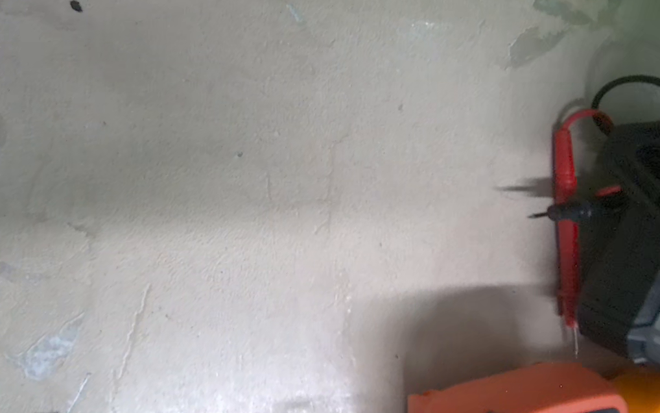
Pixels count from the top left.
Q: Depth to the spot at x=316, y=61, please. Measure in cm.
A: 17.9
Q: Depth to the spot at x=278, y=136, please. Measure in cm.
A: 17.5
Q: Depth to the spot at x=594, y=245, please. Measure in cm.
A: 22.2
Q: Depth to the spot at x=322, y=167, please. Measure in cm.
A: 18.3
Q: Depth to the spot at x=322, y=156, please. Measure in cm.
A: 18.2
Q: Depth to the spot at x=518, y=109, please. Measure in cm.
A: 21.3
